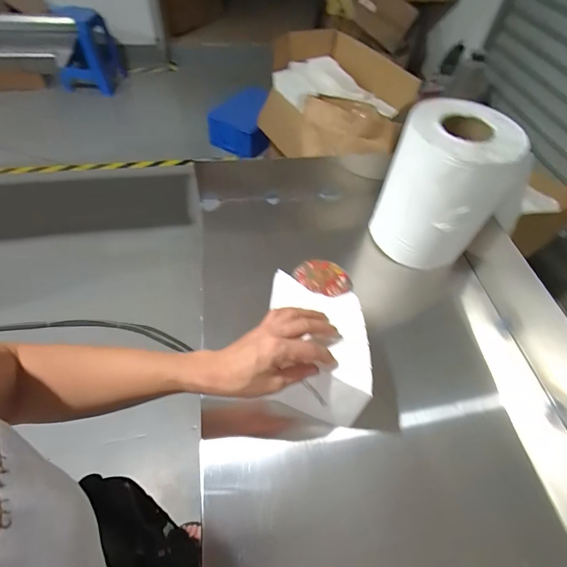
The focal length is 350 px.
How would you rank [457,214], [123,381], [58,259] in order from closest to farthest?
[123,381] < [457,214] < [58,259]

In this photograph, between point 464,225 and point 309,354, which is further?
point 464,225

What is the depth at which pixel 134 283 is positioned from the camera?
1941 mm

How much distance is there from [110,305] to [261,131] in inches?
54.35

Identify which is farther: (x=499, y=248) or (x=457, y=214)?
(x=499, y=248)

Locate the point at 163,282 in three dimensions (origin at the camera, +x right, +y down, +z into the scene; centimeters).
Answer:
(-68.5, -0.8, 197.1)

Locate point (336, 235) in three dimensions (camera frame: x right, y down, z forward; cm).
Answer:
(13.2, -12.2, 86.8)

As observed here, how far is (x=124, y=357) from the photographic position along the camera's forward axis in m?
0.37

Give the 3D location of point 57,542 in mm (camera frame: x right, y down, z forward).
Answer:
(-135, 155, 209)

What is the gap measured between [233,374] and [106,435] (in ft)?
3.83

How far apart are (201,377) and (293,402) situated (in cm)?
15.4

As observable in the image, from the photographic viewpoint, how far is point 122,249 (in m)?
1.88

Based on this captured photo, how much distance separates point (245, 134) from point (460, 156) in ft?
6.57

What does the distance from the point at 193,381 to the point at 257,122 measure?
6.725 feet

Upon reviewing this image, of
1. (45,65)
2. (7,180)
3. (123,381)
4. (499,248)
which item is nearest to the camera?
(123,381)

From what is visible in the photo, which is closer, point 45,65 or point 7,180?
point 45,65

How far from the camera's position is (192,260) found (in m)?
1.96

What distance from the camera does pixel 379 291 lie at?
72.9 cm

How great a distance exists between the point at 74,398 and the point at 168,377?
0.10 meters

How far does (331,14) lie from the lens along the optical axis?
6.760 feet

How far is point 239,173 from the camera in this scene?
26.54 inches

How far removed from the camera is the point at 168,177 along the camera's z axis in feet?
7.23

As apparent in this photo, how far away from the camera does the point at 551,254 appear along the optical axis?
5.731 feet
